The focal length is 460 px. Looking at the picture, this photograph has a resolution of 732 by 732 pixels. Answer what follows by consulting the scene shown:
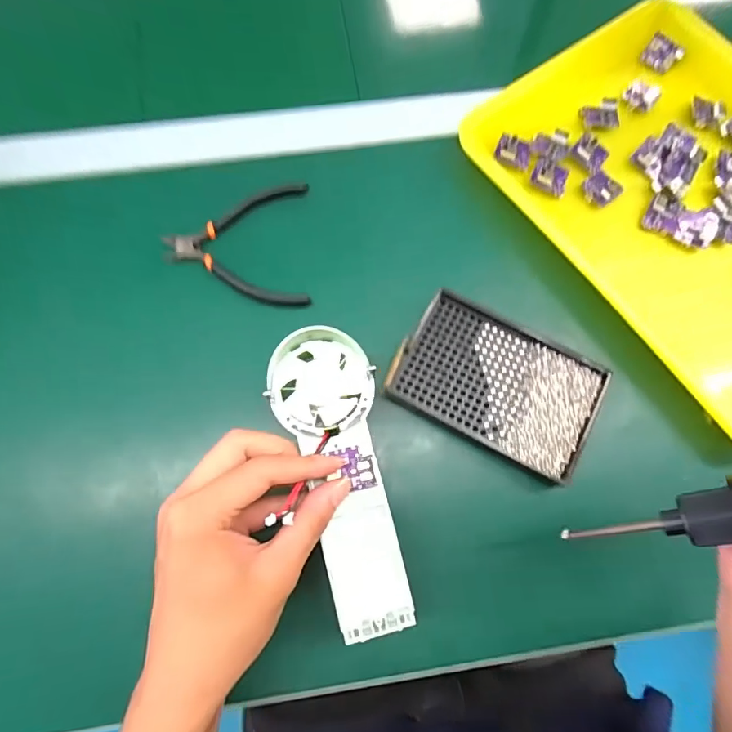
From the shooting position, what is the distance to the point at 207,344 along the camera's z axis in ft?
2.032

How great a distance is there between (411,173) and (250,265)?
148 mm

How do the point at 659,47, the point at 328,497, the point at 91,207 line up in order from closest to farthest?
the point at 328,497, the point at 659,47, the point at 91,207

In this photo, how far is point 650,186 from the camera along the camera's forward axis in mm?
378

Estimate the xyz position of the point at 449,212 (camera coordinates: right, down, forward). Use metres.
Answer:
(0.067, -0.123, 0.370)

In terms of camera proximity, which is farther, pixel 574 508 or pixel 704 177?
pixel 704 177

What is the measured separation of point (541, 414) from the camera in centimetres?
32.4

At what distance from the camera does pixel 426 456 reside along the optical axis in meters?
0.330

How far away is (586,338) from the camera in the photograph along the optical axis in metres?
0.357

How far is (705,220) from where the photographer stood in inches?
14.29

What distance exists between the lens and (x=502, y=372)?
33.3 cm

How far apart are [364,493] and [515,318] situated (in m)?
0.195

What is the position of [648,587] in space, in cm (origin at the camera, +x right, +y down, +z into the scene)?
(18.1, 14.3, 29.9)

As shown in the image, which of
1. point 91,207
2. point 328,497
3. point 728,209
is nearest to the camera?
point 328,497

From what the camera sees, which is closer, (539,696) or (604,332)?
(604,332)

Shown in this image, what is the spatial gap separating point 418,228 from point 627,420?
0.214 meters

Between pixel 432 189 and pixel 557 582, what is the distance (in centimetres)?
30.5

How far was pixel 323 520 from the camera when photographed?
25.5 cm

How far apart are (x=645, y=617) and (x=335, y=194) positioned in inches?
14.58

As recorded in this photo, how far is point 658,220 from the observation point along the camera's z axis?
36.7 cm

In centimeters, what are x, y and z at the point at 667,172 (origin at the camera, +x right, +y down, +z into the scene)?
(24.5, -15.7, 37.8)

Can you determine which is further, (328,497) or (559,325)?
(559,325)

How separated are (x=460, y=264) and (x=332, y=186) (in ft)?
0.395
